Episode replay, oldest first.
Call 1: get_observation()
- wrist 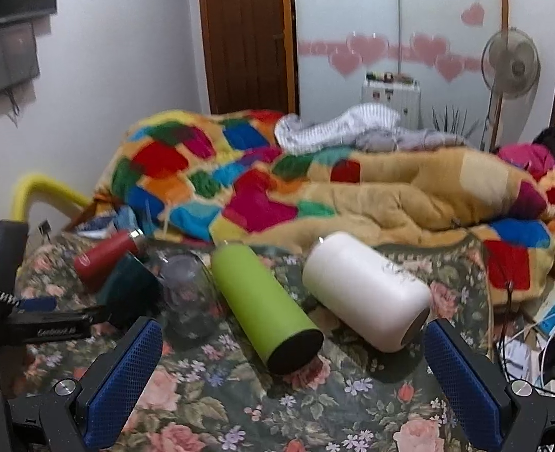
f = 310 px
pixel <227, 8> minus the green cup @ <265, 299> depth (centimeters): 195.0
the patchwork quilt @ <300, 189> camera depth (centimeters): 77.6
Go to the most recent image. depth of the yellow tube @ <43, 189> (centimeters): 116.5
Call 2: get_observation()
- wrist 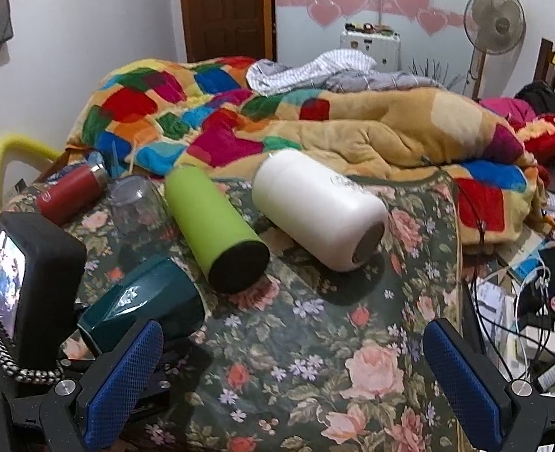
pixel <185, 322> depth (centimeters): 21.9
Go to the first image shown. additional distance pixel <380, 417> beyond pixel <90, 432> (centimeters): 18.6
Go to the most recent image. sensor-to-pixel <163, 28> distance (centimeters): 220.0
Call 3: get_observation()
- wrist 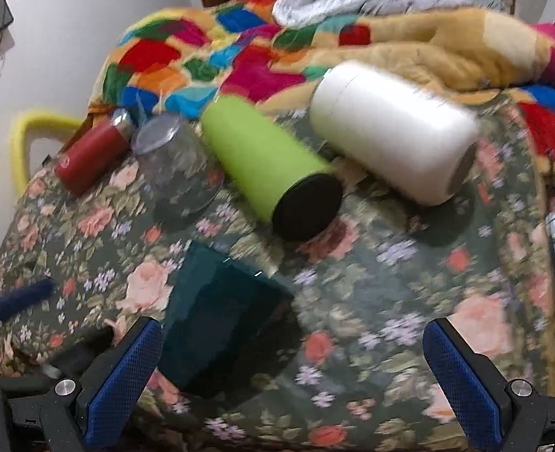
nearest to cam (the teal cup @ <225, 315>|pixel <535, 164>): teal cup @ <225, 315>
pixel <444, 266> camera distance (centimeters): 20.8
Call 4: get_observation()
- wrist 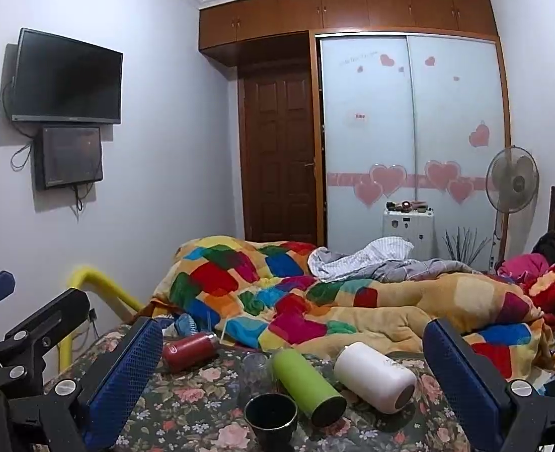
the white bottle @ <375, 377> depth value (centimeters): 42.7
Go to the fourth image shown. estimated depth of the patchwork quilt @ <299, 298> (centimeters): 97.3
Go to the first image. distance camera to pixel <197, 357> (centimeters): 32.2
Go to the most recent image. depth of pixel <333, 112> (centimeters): 224.5
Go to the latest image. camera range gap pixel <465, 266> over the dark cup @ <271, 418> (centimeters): 56.3
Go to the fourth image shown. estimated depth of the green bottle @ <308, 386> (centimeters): 44.8
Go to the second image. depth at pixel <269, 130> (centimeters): 73.4
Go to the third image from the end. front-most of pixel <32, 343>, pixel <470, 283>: pixel <32, 343>
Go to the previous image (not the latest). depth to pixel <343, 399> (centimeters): 17.4
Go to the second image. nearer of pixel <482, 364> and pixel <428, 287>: pixel <482, 364>
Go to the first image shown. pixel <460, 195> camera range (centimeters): 59.2
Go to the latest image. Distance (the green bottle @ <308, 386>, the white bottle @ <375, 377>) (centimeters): 10.7
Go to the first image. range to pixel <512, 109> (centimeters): 152.2
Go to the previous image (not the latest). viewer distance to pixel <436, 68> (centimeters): 47.6
